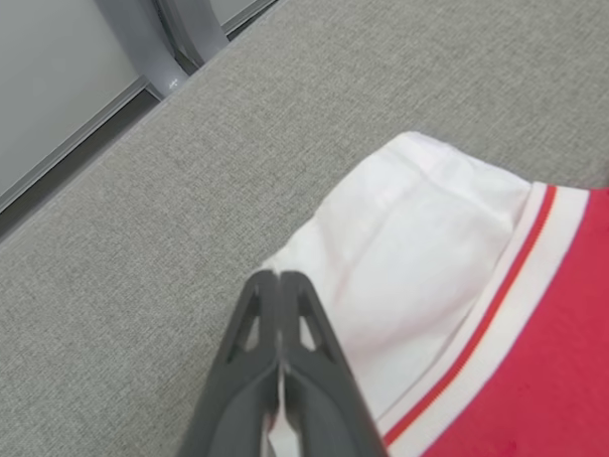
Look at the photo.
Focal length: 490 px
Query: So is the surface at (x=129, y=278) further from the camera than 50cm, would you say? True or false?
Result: False.
